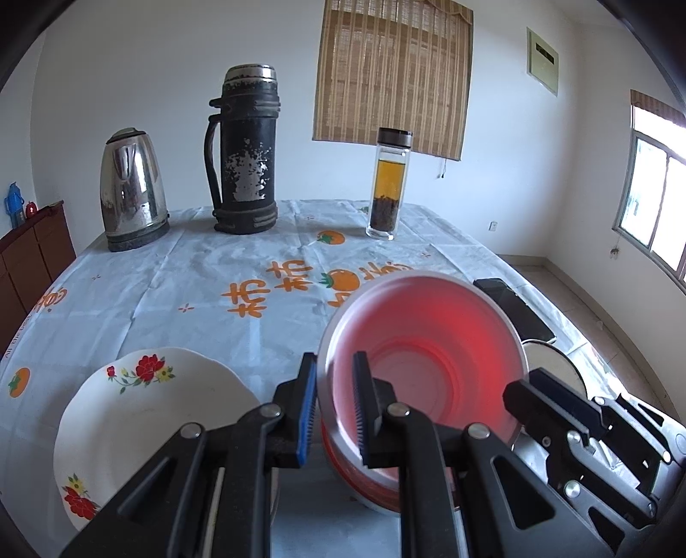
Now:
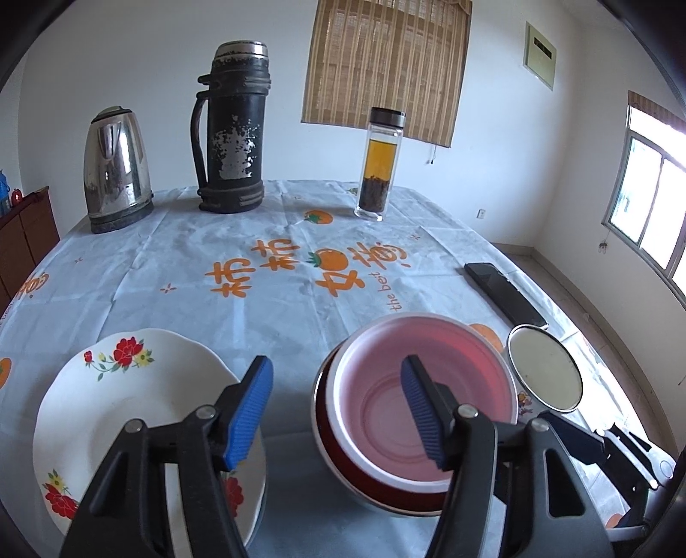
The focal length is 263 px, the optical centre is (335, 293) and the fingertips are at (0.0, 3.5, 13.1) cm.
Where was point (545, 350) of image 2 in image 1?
[550, 362]
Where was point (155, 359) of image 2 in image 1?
[176, 375]
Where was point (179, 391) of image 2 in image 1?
[198, 405]
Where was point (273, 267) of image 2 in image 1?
[287, 288]
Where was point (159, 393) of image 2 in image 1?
[179, 406]
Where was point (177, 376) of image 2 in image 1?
[196, 391]
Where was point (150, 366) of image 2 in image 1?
[171, 382]
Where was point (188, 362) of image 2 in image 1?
[206, 378]
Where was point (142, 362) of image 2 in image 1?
[163, 378]
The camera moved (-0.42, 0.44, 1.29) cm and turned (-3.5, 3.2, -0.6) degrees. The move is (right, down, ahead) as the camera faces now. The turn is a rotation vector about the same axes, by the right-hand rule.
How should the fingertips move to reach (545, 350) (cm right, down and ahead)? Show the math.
Same point in image 1: (550, 362)
Lens distortion: too large to triangulate
Depth by eye ≈ 20.0 cm
Right of the camera ≈ 21.5 cm
Down from the camera ≈ 5.8 cm
Offset = (right, down, depth) − fingertips = (21.5, 5.8, 20.0) − (0.0, 3.5, 13.1) = (21.5, 2.3, 6.9) cm
Would closing now pinch that exact spot? no
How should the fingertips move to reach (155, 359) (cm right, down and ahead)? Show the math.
Same point in image 1: (176, 375)
Lens distortion: too large to triangulate
Depth by eye ≈ 15.0 cm
Right of the camera ≈ -12.7 cm
Down from the camera ≈ 4.7 cm
Offset = (right, down, depth) − fingertips = (-12.7, 4.7, 15.0) − (0.0, 3.5, 13.1) = (-12.7, 1.2, 1.9) cm
Would closing now pinch that exact spot? no
